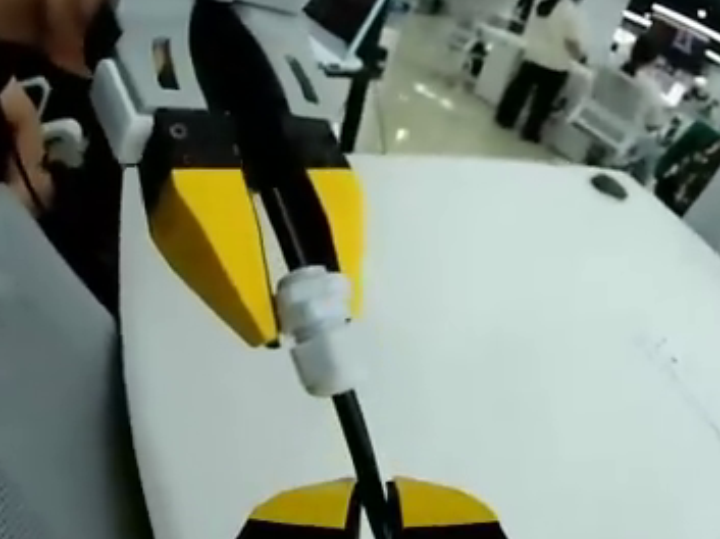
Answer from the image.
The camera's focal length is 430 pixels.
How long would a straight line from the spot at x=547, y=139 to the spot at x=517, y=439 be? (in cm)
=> Around 348.6 cm
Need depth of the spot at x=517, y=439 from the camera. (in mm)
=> Around 332 mm
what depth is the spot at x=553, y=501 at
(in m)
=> Around 0.290 m
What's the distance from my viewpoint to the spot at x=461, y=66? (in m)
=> Around 4.213 m
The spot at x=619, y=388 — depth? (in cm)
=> Around 40.0 cm
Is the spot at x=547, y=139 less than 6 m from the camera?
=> Yes
